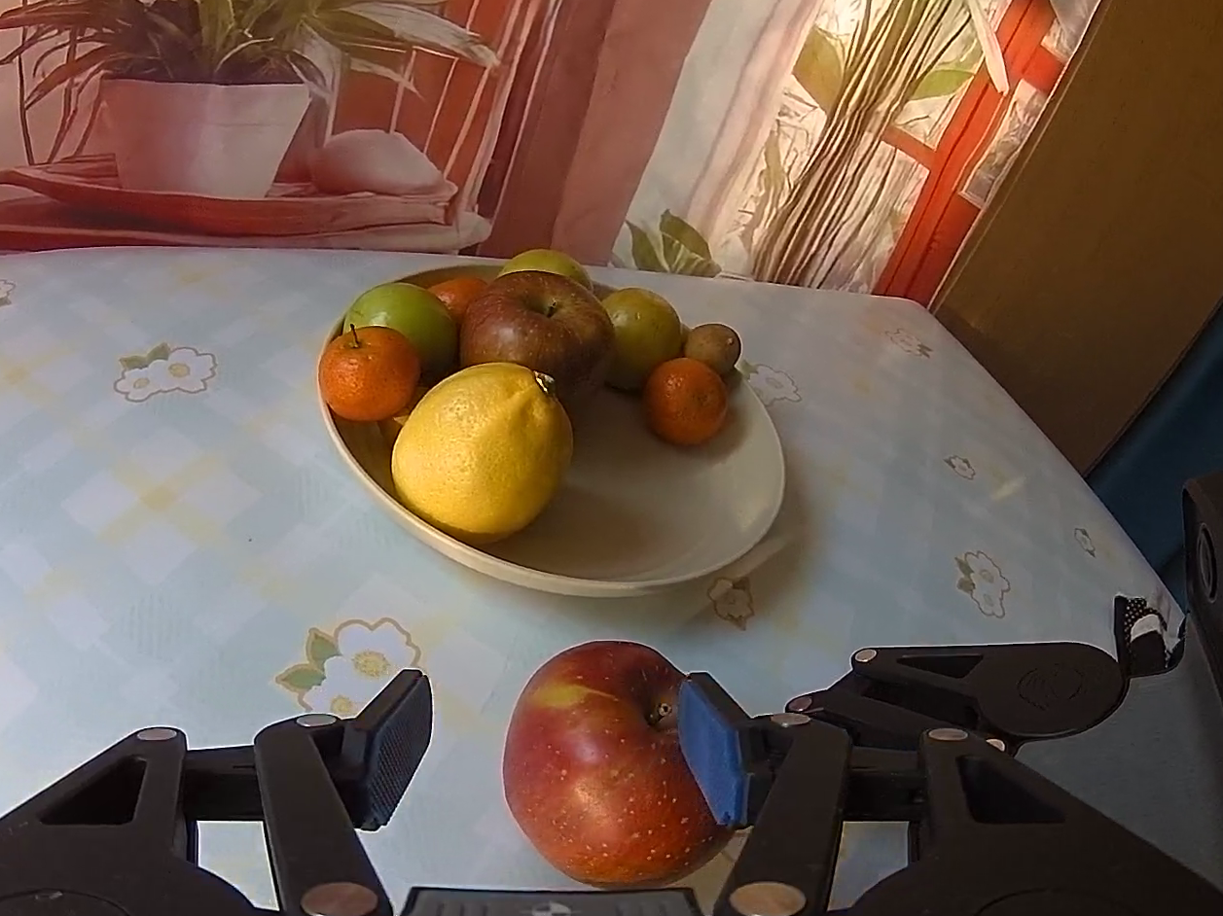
- Which way should a wrist camera swing, left or right, to re-center its view from the potted plant to the red apple seen at x=605, y=771?
- Right
- Would a right-to-left scan of this photo reach the dark apple seen at x=540, y=334 before the potted plant?
- Yes
- If a photographer sorted just the red apple seen at x=605, y=771 and the lemon into near and far layers, would the red apple seen at x=605, y=771 go in the foreground or the background?
- The foreground
- By the rule that equal-sized things look smaller with distance, which of two equal-sized objects at these positions would seem smallest, the red apple seen at x=605, y=771 or the lemon?
- The lemon
